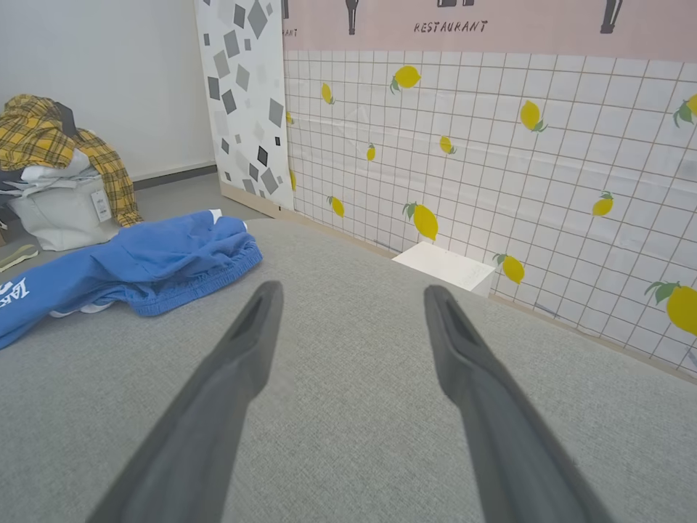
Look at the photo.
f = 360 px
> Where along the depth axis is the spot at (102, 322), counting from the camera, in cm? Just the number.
36.7
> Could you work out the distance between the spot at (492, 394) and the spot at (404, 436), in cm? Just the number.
20.6
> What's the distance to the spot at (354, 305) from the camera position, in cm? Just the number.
39.3
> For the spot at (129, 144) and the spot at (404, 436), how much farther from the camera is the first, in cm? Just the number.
145.5
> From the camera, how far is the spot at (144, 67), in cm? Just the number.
161.8
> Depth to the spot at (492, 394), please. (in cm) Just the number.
7.1
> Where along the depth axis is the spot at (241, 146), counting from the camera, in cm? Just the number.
144.8
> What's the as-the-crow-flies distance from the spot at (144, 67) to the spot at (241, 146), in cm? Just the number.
69.4
